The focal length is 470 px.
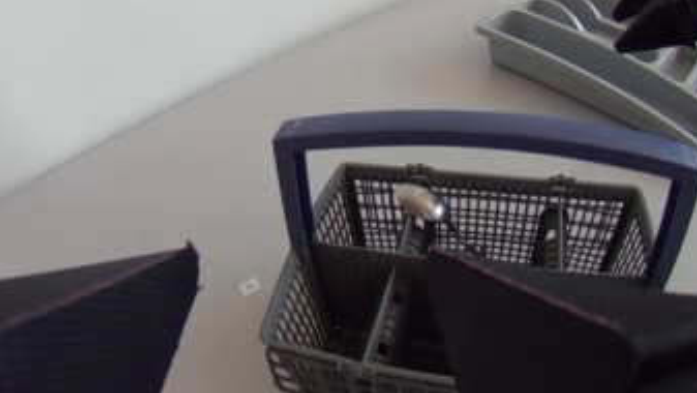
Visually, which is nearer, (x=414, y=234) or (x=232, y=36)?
(x=414, y=234)

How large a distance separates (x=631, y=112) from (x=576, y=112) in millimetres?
74

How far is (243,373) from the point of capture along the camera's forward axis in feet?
1.178

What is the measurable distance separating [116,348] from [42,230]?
22.46 inches

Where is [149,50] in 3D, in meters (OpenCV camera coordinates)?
(-0.291, -0.210, 0.619)

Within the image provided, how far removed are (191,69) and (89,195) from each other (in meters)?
0.254

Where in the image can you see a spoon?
(418,209)

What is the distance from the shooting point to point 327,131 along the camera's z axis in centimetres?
21.5

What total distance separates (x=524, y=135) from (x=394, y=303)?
0.142 metres

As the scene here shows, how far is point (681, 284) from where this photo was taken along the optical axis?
13.23 inches

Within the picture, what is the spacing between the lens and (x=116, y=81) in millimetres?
612

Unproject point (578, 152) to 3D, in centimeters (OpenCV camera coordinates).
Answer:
(9.6, -1.6, 17.9)

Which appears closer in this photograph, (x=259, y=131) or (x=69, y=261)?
(x=69, y=261)

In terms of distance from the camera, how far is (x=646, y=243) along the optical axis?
0.250m

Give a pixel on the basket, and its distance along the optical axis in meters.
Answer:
[493,245], 0.342 meters

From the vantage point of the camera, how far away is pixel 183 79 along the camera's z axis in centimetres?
67.5

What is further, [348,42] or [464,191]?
[348,42]

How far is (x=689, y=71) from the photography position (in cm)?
51.6

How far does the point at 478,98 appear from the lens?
572 mm
